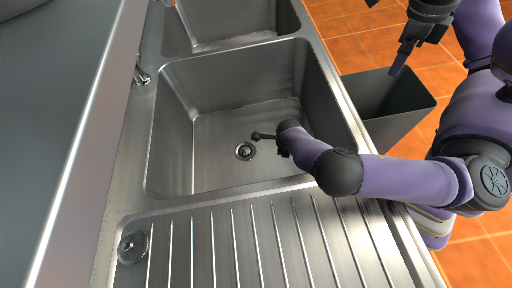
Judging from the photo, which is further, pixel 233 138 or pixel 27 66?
pixel 233 138

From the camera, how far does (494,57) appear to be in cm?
30.4

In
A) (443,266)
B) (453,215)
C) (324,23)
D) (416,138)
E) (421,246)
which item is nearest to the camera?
(421,246)

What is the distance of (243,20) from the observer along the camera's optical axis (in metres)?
1.19

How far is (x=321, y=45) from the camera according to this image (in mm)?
707

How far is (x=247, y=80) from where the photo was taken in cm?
87.2

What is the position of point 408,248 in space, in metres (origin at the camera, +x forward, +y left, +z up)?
(0.398, -0.280, -0.192)

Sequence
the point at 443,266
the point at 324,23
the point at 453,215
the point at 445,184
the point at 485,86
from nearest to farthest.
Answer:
the point at 445,184 → the point at 485,86 → the point at 453,215 → the point at 443,266 → the point at 324,23

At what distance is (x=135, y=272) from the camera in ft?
1.43

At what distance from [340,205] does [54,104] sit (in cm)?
46.9

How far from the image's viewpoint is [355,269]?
1.301 feet

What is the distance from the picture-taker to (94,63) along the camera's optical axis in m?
0.13

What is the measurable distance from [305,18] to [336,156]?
25.79 inches

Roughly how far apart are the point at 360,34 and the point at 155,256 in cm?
240.3

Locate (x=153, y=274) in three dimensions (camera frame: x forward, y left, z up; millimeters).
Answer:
(431, 204, -260)

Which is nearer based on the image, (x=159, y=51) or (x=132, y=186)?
(x=132, y=186)

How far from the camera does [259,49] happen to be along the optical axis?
76.6 cm

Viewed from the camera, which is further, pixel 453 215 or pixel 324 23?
pixel 324 23

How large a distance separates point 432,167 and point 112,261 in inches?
24.80

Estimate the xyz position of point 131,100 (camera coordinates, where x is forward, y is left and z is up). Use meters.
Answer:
(0.682, 0.392, 0.137)

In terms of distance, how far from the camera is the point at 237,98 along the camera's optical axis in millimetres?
945

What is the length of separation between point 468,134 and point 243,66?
663 millimetres

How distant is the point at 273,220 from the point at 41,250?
41.3cm
